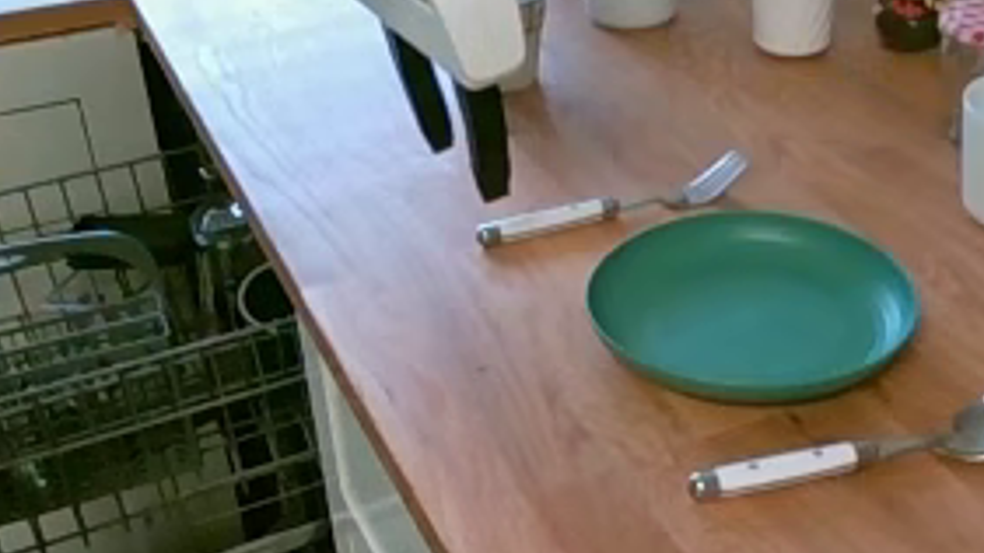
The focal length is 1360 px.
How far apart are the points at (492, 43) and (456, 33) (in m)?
0.021
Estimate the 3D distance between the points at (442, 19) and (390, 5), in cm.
10.6
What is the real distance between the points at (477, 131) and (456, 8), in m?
0.100
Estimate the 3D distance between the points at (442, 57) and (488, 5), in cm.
5.0
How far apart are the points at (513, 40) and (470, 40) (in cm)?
2.4
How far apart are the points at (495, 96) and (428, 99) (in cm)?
10.6
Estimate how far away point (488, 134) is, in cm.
79.9
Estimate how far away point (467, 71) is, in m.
0.726
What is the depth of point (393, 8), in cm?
79.8
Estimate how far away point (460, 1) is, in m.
0.709
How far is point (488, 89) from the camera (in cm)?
78.0
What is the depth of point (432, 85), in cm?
87.3
